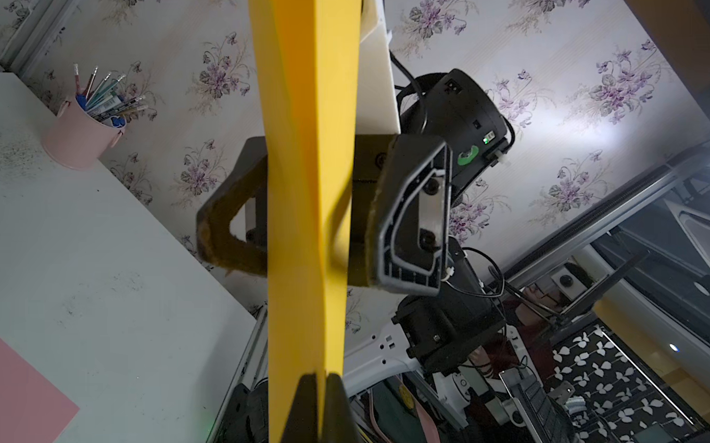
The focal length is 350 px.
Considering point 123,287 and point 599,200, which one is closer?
point 123,287

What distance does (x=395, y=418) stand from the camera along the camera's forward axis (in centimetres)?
104.9

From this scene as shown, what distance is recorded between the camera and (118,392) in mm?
477

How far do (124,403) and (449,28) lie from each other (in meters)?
0.791

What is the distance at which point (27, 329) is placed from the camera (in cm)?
42.1

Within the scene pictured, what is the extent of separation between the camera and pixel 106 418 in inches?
17.61

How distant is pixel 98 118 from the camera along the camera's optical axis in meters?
0.608

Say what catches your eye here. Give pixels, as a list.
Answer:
- sheet [293, 256]

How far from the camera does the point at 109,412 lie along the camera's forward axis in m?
0.453

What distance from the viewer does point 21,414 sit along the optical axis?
37.7 centimetres

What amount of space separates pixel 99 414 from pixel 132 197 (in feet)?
1.344

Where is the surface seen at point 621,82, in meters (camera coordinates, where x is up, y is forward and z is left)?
(0.248, 0.691, -0.496)

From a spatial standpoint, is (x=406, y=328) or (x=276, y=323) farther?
(x=406, y=328)

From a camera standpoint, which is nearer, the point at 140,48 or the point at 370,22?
the point at 370,22

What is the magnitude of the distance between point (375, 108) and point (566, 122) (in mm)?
688

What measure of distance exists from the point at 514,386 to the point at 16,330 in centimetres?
78.6

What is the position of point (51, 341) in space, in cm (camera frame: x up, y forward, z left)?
(-14.8, 43.9, 40.3)

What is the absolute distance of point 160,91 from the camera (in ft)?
2.295
